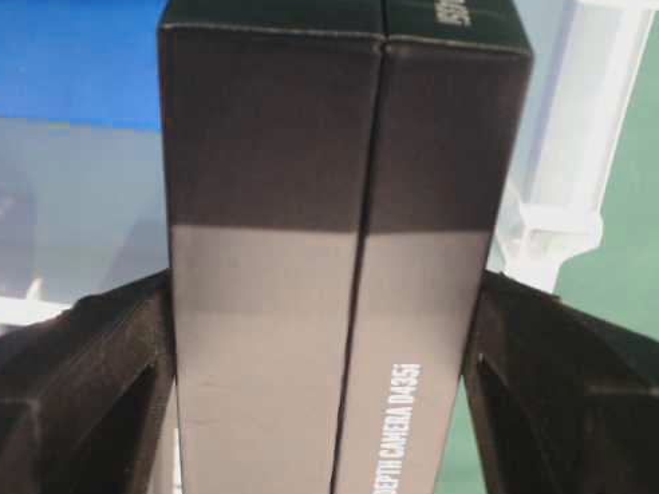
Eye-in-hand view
(1) Looking at this photo, what's the depth of the point at (326, 276) (metres)? Answer in JSON.
Solution: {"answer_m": 0.134}
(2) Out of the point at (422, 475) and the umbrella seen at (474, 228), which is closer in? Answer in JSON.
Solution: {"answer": null}
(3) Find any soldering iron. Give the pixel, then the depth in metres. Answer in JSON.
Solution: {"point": null, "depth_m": null}
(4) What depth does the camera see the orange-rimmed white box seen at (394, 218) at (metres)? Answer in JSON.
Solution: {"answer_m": null}
(5) Find any box. Give the pixel, then the depth in metres. Answer in JSON.
Solution: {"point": [339, 260], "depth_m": 0.132}
